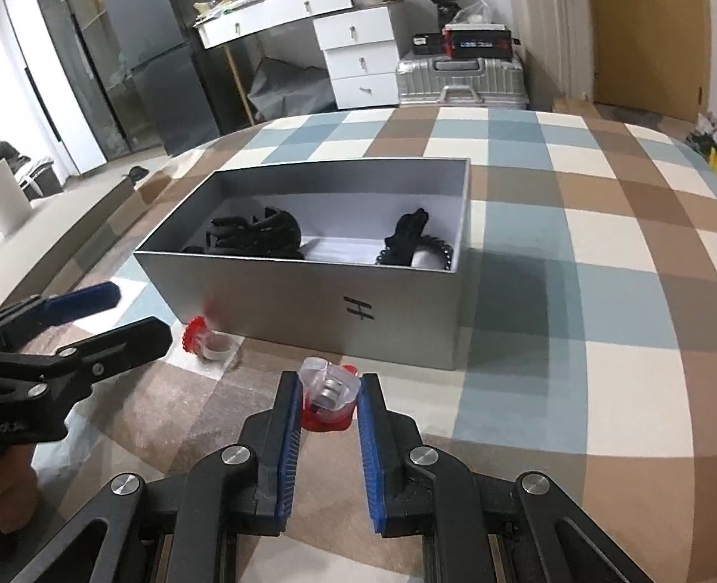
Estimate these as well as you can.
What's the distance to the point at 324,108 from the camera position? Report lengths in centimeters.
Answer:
163.2 centimeters
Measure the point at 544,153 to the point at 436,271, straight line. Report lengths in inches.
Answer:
10.6 inches
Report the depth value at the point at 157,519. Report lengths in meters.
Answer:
0.059 meters
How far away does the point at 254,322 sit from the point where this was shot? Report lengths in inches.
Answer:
7.7 inches
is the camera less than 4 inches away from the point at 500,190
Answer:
no
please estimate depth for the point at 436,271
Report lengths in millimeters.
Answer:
133 millimeters
